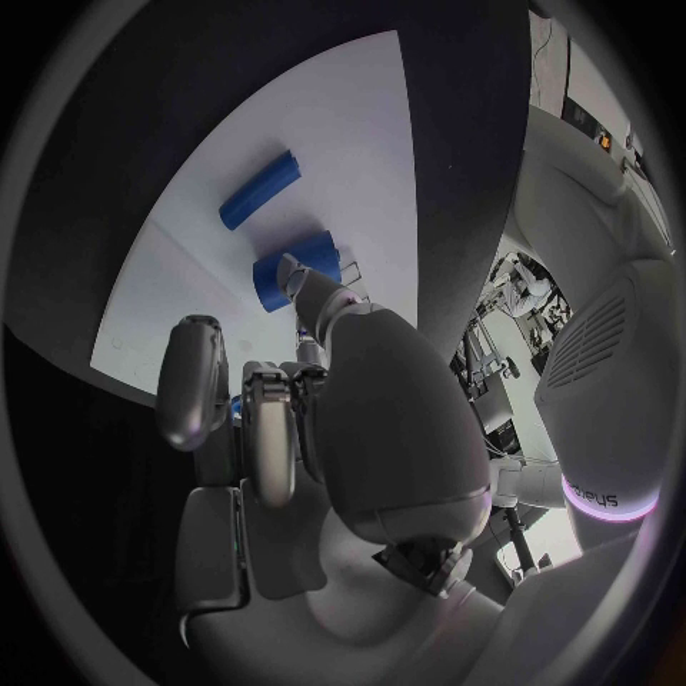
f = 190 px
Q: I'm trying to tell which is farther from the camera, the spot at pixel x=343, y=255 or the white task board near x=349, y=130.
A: spot at pixel x=343, y=255
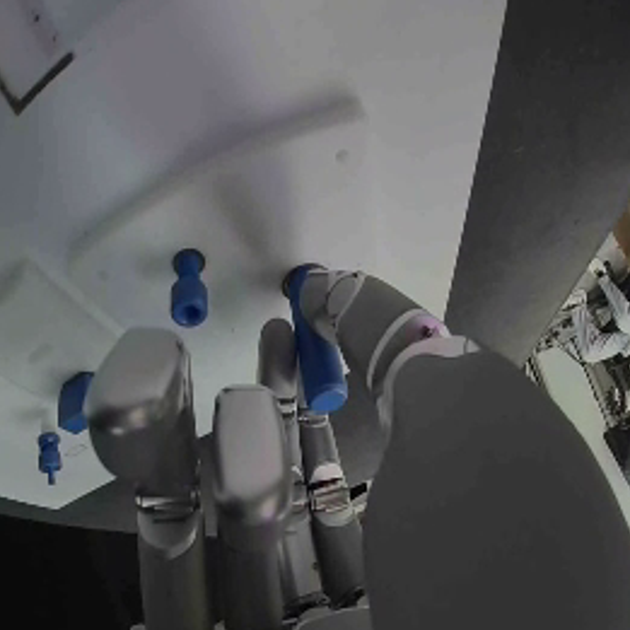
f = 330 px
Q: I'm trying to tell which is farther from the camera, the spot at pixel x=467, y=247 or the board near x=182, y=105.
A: spot at pixel x=467, y=247
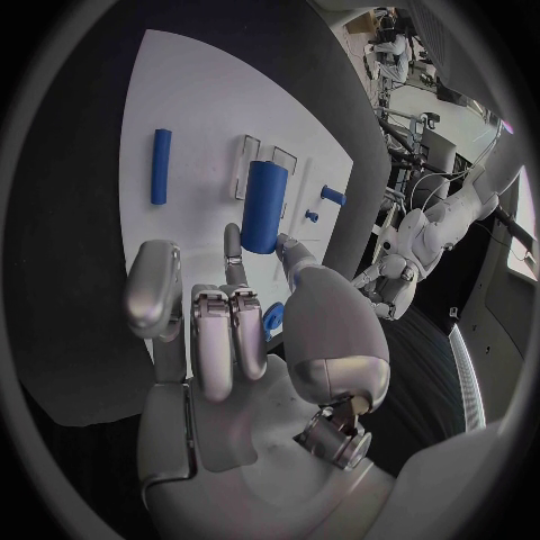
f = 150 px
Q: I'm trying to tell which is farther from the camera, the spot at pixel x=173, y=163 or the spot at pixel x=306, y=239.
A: spot at pixel x=306, y=239
